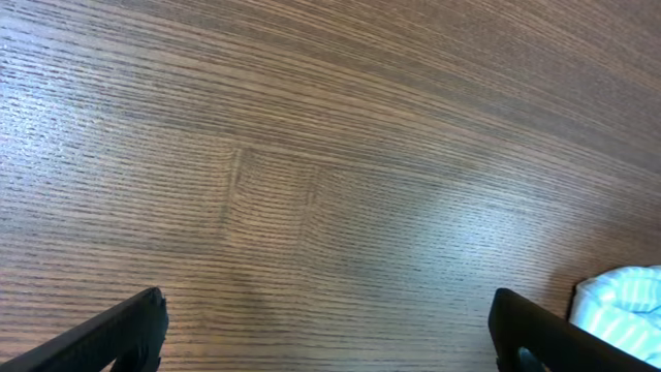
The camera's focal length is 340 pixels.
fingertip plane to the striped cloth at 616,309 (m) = 0.090
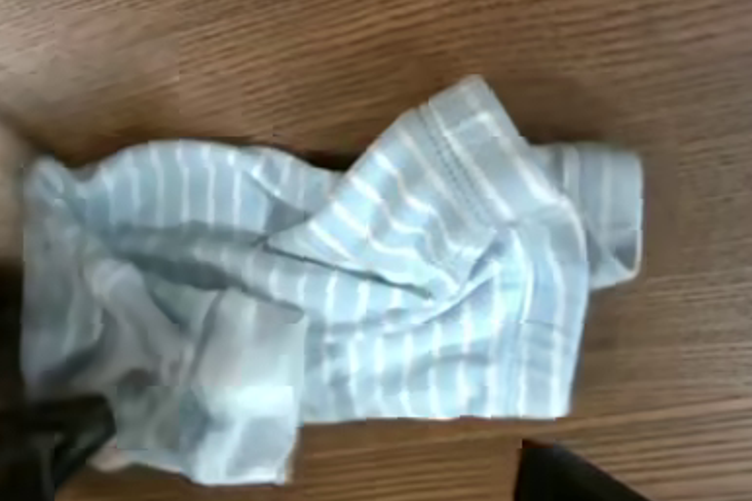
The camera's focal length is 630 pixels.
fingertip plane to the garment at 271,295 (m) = 0.120
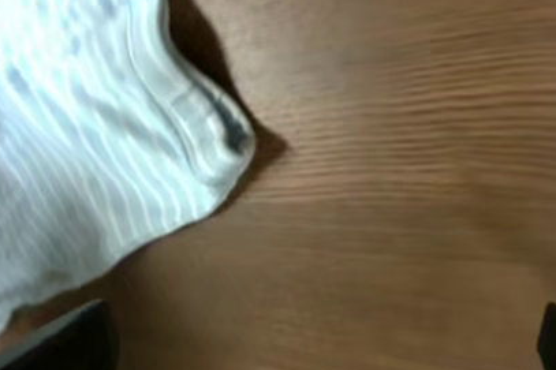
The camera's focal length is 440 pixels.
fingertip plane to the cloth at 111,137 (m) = 0.126
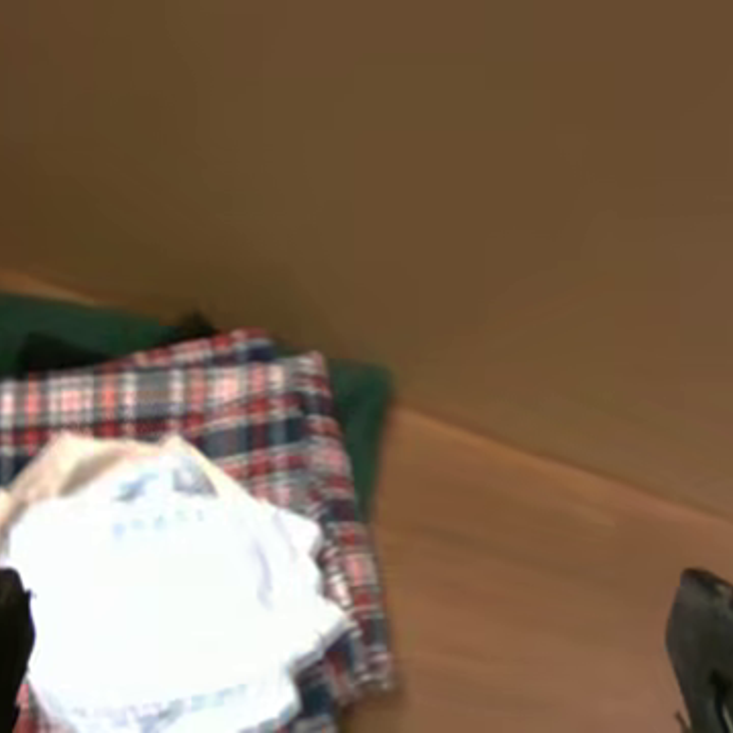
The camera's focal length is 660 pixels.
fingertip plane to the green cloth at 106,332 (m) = 0.363
